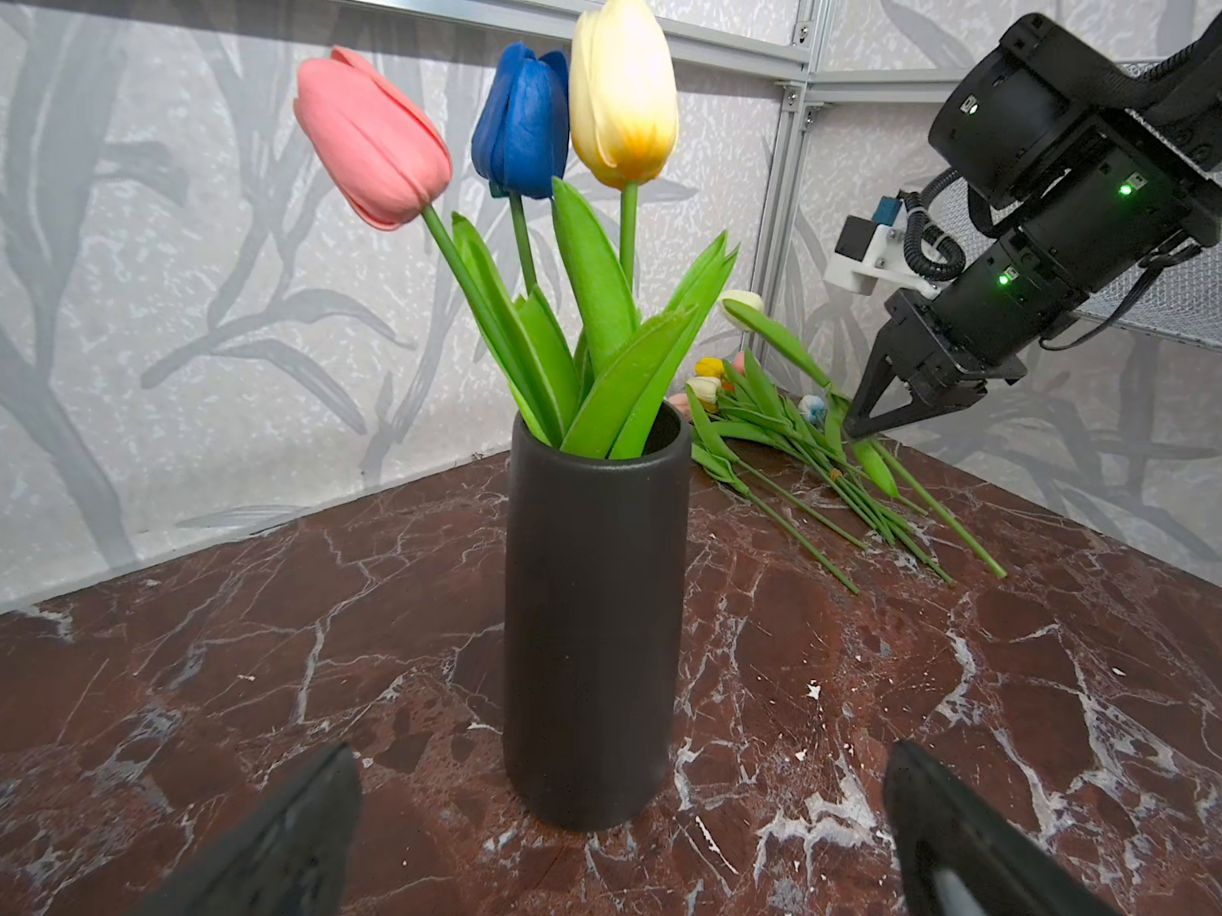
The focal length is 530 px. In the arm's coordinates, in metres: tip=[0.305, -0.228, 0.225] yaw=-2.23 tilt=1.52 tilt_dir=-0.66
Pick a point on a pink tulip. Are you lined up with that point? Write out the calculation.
Pink tulip: pixel (374, 139)
Spot straight below the gripper: below the image
Gap right in the image ≈ -0.076 m
Gap up in the image ≈ 0.124 m
Image right, in the arm's axes = (cos(yaw), sin(yaw)) = (cos(-2.23), sin(-2.23)) = (-0.612, -0.790)
Image up, in the arm's axes = (-sin(yaw), cos(yaw)) = (0.790, -0.612)
Move = gap right × image right + gap up × image up = -0.076 × (-0.612, -0.790) + 0.124 × (0.790, -0.612) = (0.144, -0.016) m
Goal = tip + move = (0.305, -0.228) + (0.144, -0.016) = (0.449, -0.244) m
Length of the move = √(0.144² + (-0.016)²) = 0.145 m
Lined up (within 0.02 m)? 0.145 ≥ 0.02, so no
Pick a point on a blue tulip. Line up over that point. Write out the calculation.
Blue tulip: pixel (522, 139)
Spot straight below the gripper: below the image
Gap right in the image ≈ -0.037 m
Gap up in the image ≈ 0.151 m
Image right, in the arm's axes = (cos(yaw), sin(yaw)) = (cos(-2.23), sin(-2.23)) = (-0.612, -0.790)
Image up, in the arm's axes = (-sin(yaw), cos(yaw)) = (0.790, -0.612)
Move = gap right × image right + gap up × image up = -0.037 × (-0.612, -0.790) + 0.151 × (0.790, -0.612) = (0.142, -0.063) m
Goal = tip + move = (0.305, -0.228) + (0.142, -0.063) = (0.447, -0.291) m
Length of the move = √(0.142² + (-0.063)²) = 0.155 m
Lined up already (within 0.02 m)? 0.155 ≥ 0.02, so no
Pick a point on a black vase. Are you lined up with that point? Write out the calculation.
Black vase: pixel (595, 513)
Spot straight below the gripper: below the image
Gap right in the image ≈ -0.007 m
Gap up in the image ≈ 0.106 m
Image right, in the arm's axes = (cos(yaw), sin(yaw)) = (cos(-2.23), sin(-2.23)) = (-0.612, -0.790)
Image up, in the arm's axes = (-sin(yaw), cos(yaw)) = (0.790, -0.612)
Move = gap right × image right + gap up × image up = -0.007 × (-0.612, -0.790) + 0.106 × (0.790, -0.612) = (0.088, -0.059) m
Goal = tip + move = (0.305, -0.228) + (0.088, -0.059) = (0.393, -0.287) m
Length of the move = √(0.088² + (-0.059)²) = 0.106 m
Lined up (within 0.02 m)? 0.106 ≥ 0.02, so no
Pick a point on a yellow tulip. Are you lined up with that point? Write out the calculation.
Yellow tulip: pixel (621, 57)
Spot straight below the gripper: below the image
Gap right in the image ≈ -0.004 m
Gap up in the image ≈ 0.141 m
Image right, in the arm's axes = (cos(yaw), sin(yaw)) = (cos(-2.23), sin(-2.23)) = (-0.612, -0.790)
Image up, in the arm's axes = (-sin(yaw), cos(yaw)) = (0.790, -0.612)
Move = gap right × image right + gap up × image up = -0.004 × (-0.612, -0.790) + 0.141 × (0.790, -0.612) = (0.114, -0.083) m
Goal = tip + move = (0.305, -0.228) + (0.114, -0.083) = (0.419, -0.311) m
Length of the move = √(0.114² + (-0.083)²) = 0.141 m
Lined up (within 0.02 m)? 0.141 ≥ 0.02, so no
